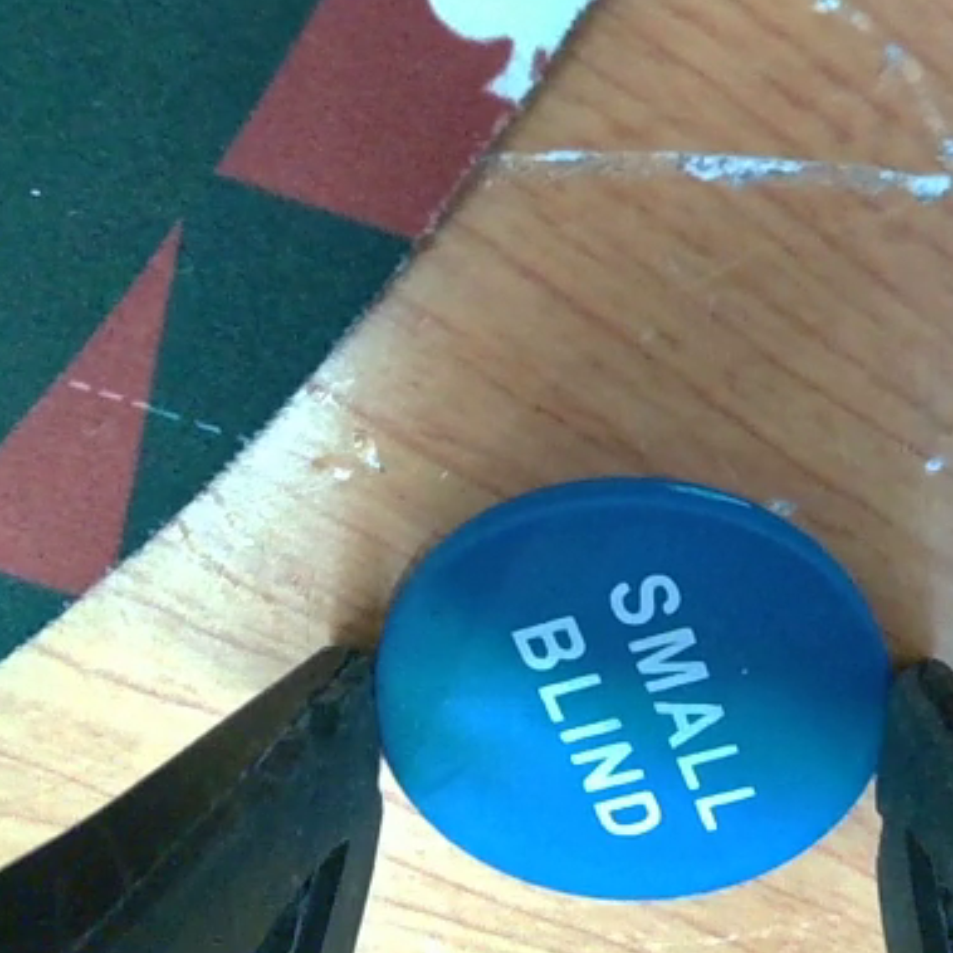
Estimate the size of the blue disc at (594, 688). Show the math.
True size ~ 4.7 cm
Opposite edges: (378, 688), (888, 688)
Size in the image = 888 - 378 = 510 px
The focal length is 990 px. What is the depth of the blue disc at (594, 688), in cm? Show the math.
Distance from the camera = focal length * true size / size in the image = 990 * 4.7 / 510 = 9.1 cm
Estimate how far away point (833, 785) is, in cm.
9.2
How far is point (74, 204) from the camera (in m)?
0.07
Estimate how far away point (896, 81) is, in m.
0.07
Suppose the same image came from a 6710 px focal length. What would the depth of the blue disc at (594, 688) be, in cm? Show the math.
Distance from the camera = focal length * true size / size in the image = 6710 * 4.7 / 510 = 61.8 cm
